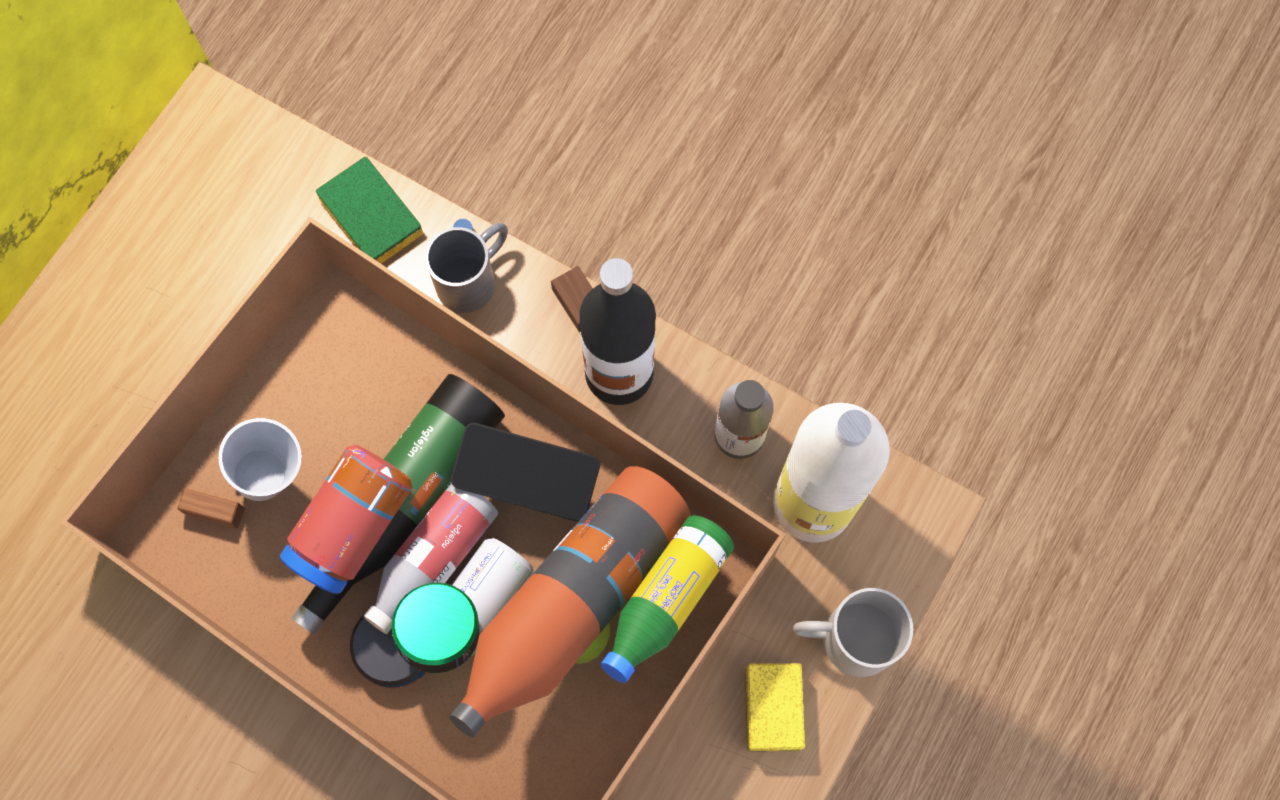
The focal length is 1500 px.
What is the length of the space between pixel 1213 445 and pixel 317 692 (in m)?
1.585

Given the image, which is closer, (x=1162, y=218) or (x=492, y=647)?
(x=492, y=647)

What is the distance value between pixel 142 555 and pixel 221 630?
14.6 cm

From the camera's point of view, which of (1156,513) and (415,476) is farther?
(1156,513)

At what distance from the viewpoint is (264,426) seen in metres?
1.537

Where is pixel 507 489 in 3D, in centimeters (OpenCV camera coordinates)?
(-13.6, 9.2, 154.0)

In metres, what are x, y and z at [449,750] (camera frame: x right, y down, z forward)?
(-0.196, 0.361, 1.544)

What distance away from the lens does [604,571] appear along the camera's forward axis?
1.449 metres

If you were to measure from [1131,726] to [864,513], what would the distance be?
0.970 m

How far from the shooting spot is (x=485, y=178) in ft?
8.520

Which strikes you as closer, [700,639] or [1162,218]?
[700,639]

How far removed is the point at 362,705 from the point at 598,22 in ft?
4.979

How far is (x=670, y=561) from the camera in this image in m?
1.467

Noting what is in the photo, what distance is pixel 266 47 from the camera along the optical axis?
2667 millimetres

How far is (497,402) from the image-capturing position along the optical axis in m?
1.650

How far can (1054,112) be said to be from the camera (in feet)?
8.655

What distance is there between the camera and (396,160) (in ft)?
8.549
